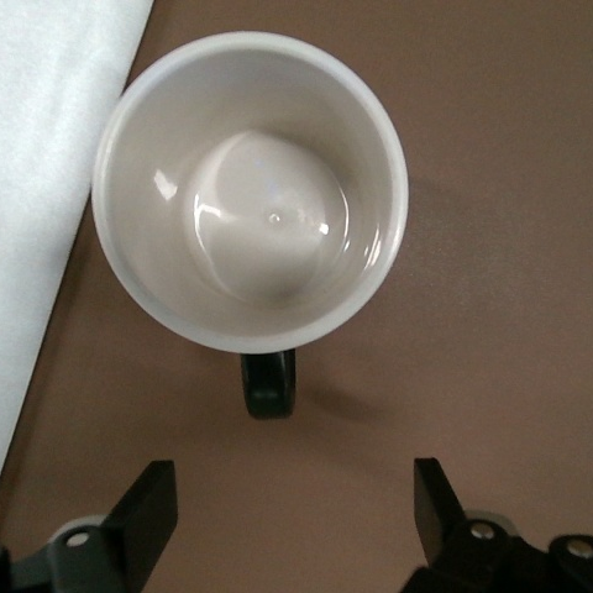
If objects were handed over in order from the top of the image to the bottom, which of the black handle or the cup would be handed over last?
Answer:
the black handle
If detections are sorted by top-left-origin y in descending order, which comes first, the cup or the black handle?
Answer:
the black handle
